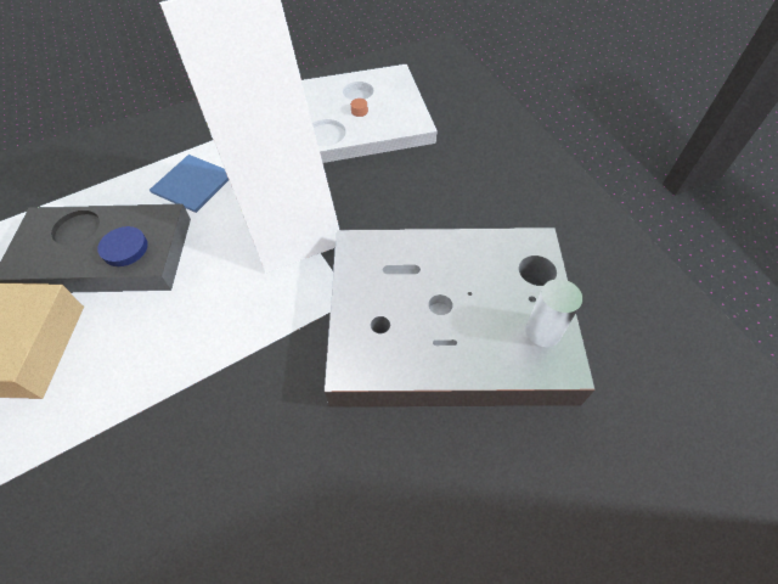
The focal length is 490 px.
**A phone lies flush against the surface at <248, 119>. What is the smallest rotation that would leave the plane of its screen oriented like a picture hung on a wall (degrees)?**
20

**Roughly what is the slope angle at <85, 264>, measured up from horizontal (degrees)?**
0

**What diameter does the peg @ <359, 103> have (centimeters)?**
2

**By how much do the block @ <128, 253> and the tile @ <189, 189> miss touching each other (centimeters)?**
1

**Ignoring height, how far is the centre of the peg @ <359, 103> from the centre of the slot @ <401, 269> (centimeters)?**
25

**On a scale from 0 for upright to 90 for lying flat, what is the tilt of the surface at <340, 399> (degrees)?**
0

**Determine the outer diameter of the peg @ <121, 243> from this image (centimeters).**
4

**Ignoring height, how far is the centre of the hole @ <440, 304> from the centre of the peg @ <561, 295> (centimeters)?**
9

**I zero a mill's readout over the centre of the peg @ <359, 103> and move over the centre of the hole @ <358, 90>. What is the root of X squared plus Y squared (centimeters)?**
4

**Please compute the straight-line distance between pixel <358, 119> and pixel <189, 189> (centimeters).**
21

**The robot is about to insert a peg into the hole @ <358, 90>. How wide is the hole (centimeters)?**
4

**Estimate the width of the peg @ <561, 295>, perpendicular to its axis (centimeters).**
3

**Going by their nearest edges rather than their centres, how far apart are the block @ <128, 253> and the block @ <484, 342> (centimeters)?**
16

